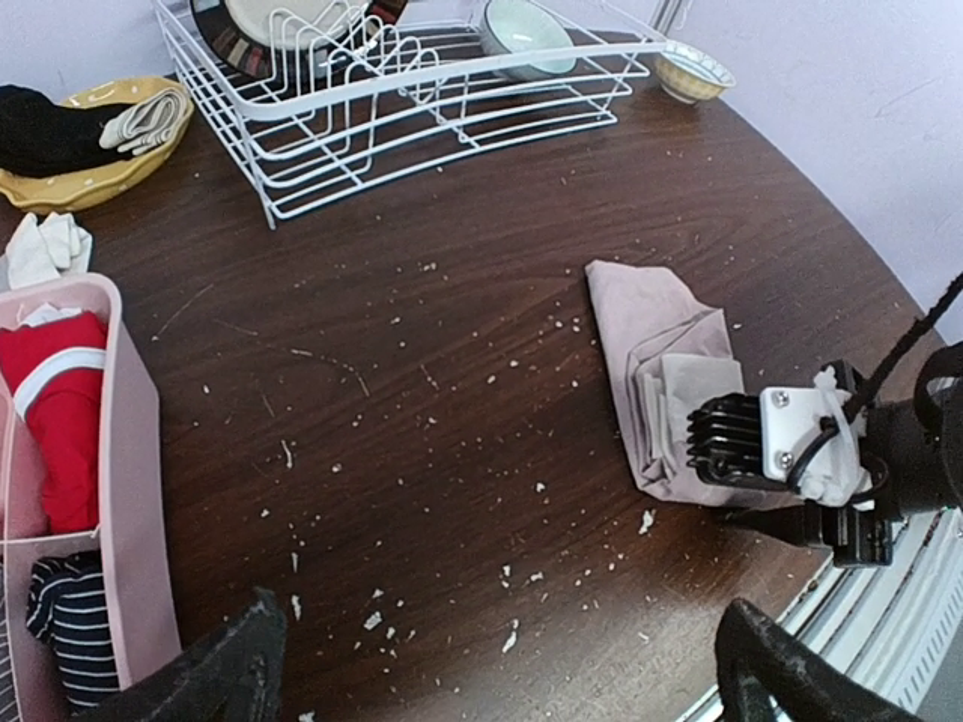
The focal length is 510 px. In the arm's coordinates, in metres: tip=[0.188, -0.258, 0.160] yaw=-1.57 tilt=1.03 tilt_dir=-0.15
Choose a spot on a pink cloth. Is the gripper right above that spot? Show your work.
Pink cloth: at (650, 316)
Where the gripper would land: (430, 651)
Offset right in the picture ~ 0.139 m
Offset up in the picture ~ 0.217 m
Picture right, in the arm's axes = (cos(yaw), sin(yaw)) = (cos(-1.57), sin(-1.57)) = (0.001, -1.000)
Picture up, in the arm's axes = (-sin(yaw), cos(yaw)) = (1.000, 0.001)
Move = offset right * picture right + offset up * picture up = 0.139 * (0.001, -1.000) + 0.217 * (1.000, 0.001) = (0.217, -0.139) m
New position = tip + move = (0.188, -0.258) + (0.217, -0.139) = (0.405, -0.397) m
Distance to move = sqrt(0.217**2 + (-0.139)**2) = 0.258 m
Lined up (within 0.02 m)? 0.258 >= 0.02, so no
